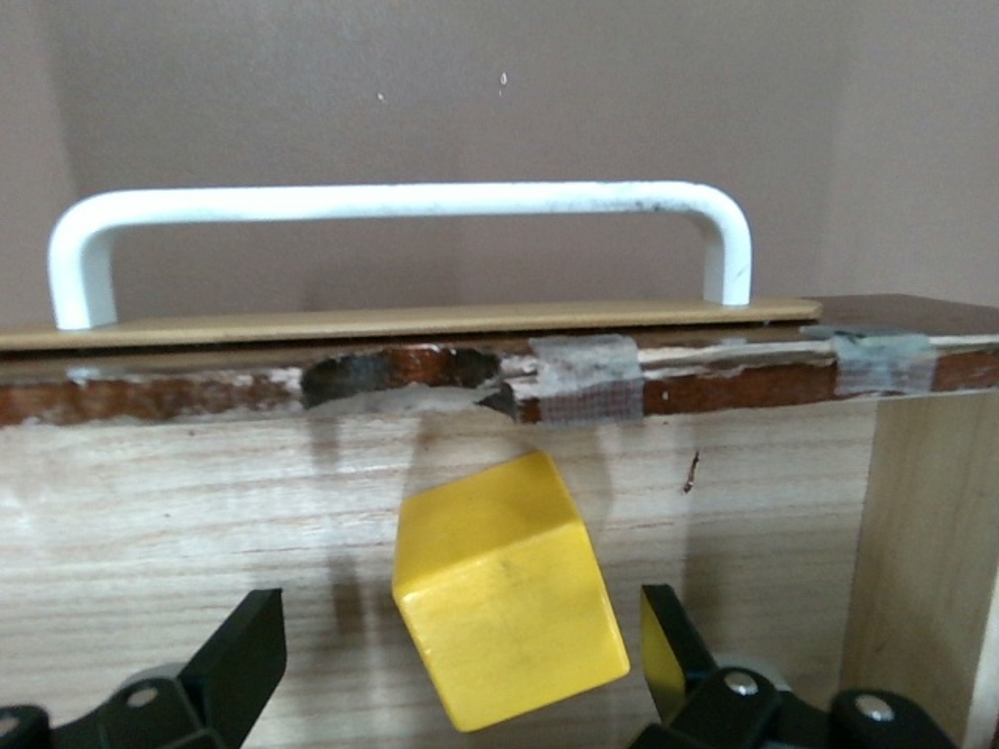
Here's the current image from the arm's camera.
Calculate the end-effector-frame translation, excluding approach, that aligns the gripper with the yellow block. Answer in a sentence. Slide 9 mm to the right and 13 mm up.
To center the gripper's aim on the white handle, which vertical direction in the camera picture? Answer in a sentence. Go up to aim at the white handle.
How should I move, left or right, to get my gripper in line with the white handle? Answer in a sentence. It's left for the white handle.
